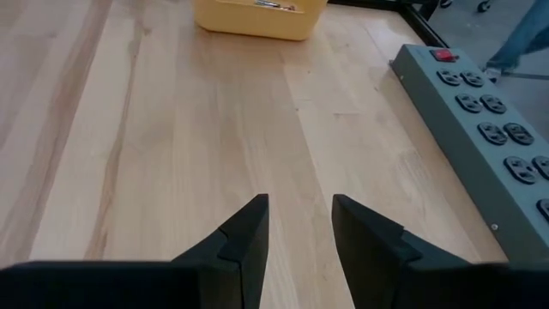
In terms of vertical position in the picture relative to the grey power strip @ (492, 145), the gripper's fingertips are further down.
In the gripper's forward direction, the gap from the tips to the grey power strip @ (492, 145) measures 7.7 inches.
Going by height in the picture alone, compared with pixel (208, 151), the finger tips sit lower.
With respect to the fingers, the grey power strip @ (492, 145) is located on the right.
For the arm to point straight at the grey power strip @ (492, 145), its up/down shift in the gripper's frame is 1.6 inches down.
